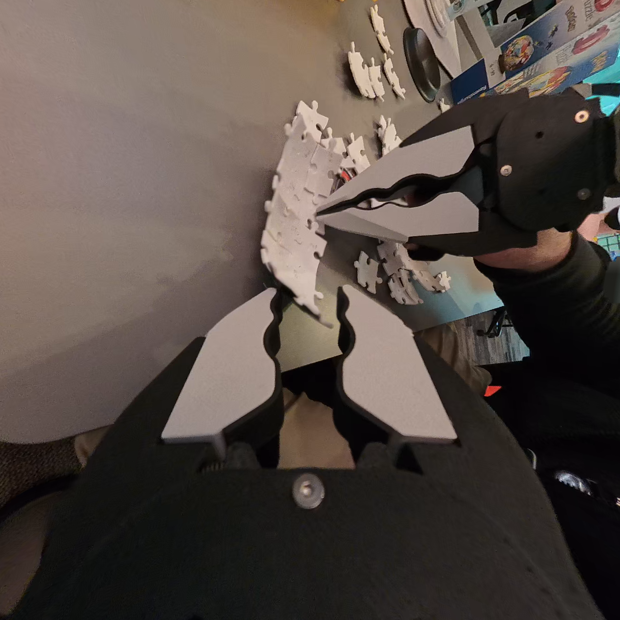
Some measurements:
point (x=600, y=475) distance from viewpoint: 23 centimeters.
point (x=402, y=1) distance from point (x=201, y=249): 46 centimeters.
range to point (x=402, y=1): 34 centimeters.
